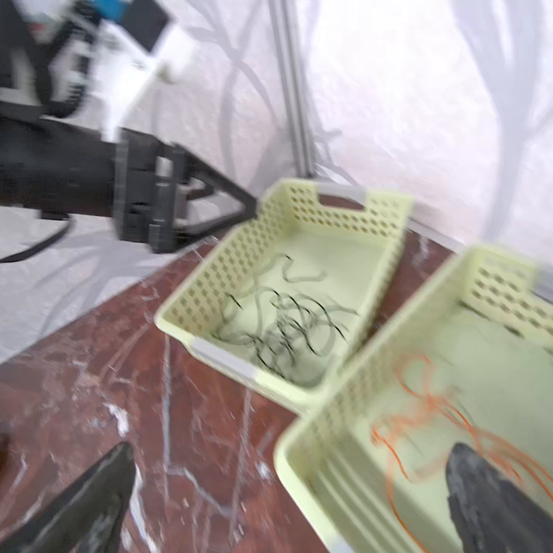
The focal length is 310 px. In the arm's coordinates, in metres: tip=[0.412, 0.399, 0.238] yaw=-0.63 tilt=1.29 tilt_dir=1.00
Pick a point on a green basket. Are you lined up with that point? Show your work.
Green basket: pixel (318, 252)
Spot straight below the gripper: (328, 543)
Gap right in the image ≈ 0.015 m (measured in the arm's xy plane; from this camera angle, the point appears left of the landing spot)
Gap up in the image ≈ 0.348 m
Image right, in the arm's axes = (cos(yaw), sin(yaw)) = (cos(-0.63), sin(-0.63)) = (0.808, -0.589)
Image up, in the arm's axes = (-sin(yaw), cos(yaw)) = (0.589, 0.808)
Move = gap right · image right + gap up · image up = 0.015 · (0.808, -0.589) + 0.348 · (0.589, 0.808) = (0.217, 0.272) m
Target = tip + move = (0.412, 0.399) + (0.217, 0.272) = (0.629, 0.671) m
Distance to move = √(0.217² + 0.272²) = 0.348 m
Lined up (within 0.02 m)? 0.348 ≥ 0.02, so no
